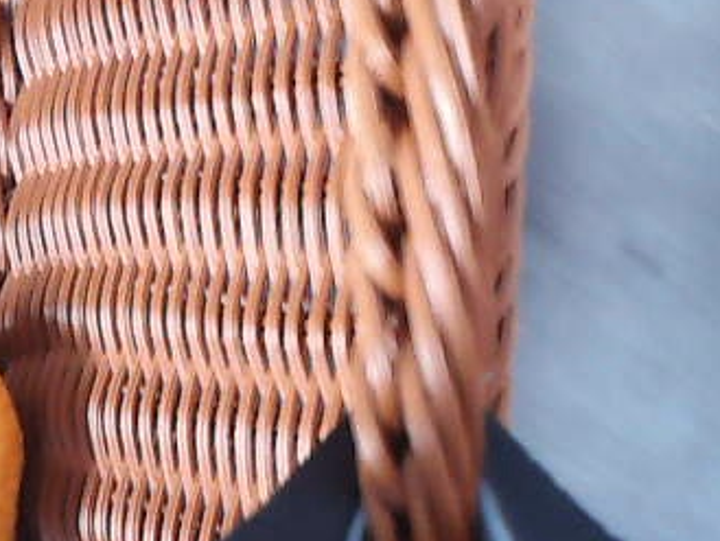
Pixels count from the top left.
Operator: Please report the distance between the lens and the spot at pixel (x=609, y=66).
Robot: 8.6 in.
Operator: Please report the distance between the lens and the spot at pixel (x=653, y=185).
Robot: 8.3 in.
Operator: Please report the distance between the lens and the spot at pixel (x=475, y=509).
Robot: 4.1 in.
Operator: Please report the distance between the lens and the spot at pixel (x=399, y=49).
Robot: 3.8 in.
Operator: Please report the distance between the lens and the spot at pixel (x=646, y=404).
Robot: 8.2 in.
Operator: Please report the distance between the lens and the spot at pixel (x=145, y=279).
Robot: 8.0 in.
